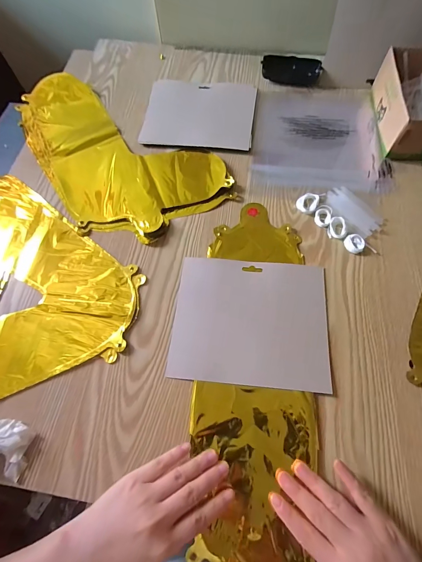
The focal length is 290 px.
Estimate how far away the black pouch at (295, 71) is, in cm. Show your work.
Edge pixels: (261, 62), (322, 70)
Real size ≈ 12.0 cm
Size in pixels = √((322 − 261)² + (70 − 62)²) = 62 px
Distance = focal length × real size / size in pixels = 290 × 12.0 / 62 = 56.1 cm
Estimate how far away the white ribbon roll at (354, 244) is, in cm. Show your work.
Edge pixels: (343, 243), (365, 243)
Real size ≈ 3.1 cm
Size in pixels = 365 − 343 = 22 px
Distance = focal length × real size / size in pixels = 290 × 3.1 / 22 = 40.9 cm
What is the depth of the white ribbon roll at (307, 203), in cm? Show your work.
Edge pixels: (295, 203), (319, 203)
Real size ≈ 3.6 cm
Size in pixels = 319 − 295 = 24 px
Distance = focal length × real size / size in pixels = 290 × 3.6 / 24 = 43.5 cm
